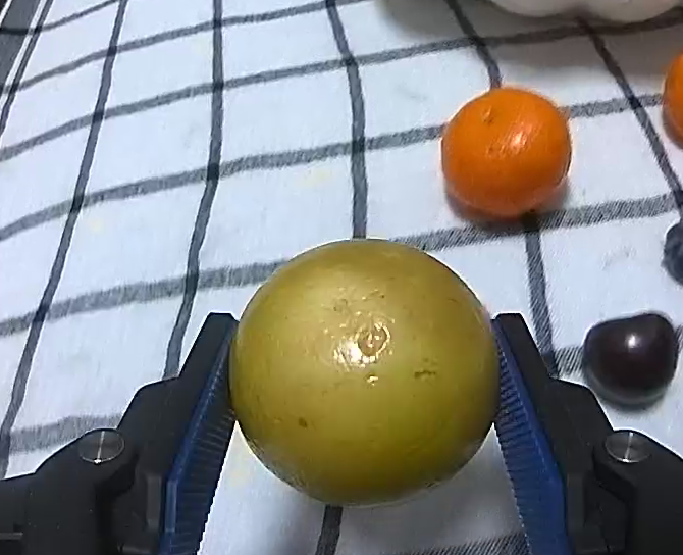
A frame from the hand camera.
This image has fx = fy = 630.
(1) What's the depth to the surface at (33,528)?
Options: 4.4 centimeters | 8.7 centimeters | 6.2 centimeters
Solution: 6.2 centimeters
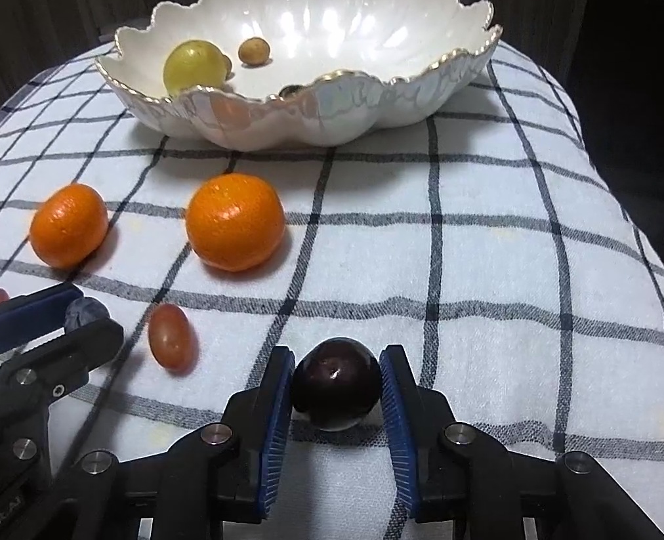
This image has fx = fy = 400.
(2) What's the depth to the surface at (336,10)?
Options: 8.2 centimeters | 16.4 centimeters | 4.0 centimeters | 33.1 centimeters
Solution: 33.1 centimeters
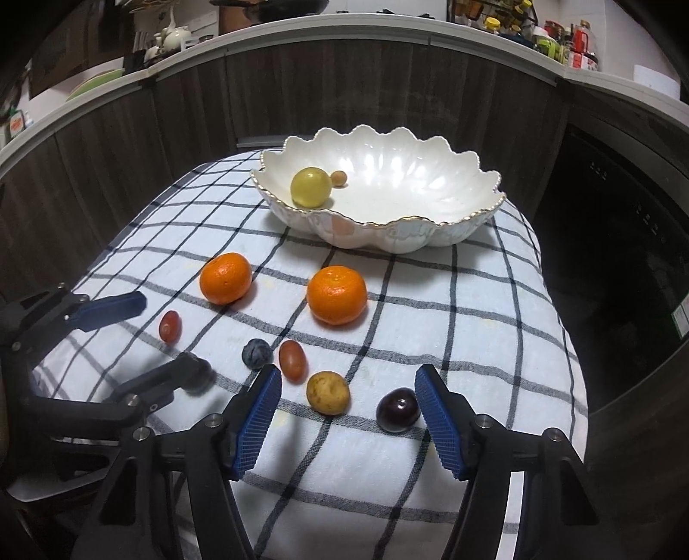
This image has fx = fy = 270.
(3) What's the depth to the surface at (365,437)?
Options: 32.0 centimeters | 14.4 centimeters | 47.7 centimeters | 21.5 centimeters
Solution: 14.4 centimeters
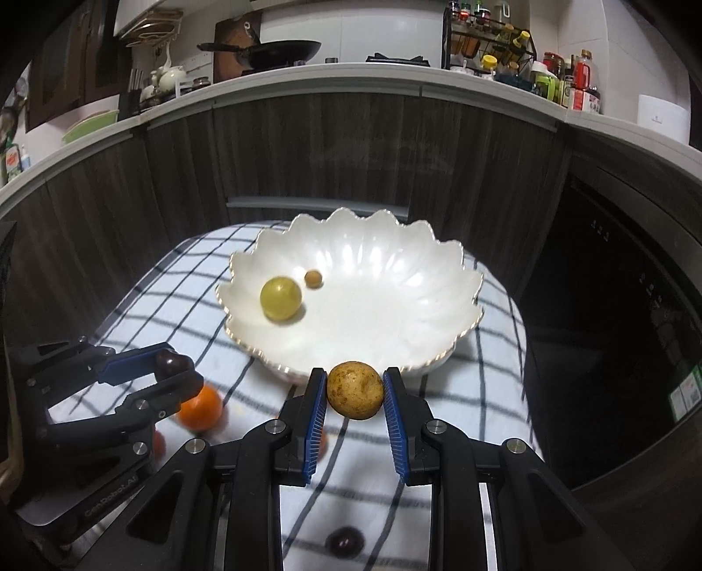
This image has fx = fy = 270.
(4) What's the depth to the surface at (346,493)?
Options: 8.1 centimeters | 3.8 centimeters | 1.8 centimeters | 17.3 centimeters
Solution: 17.3 centimeters
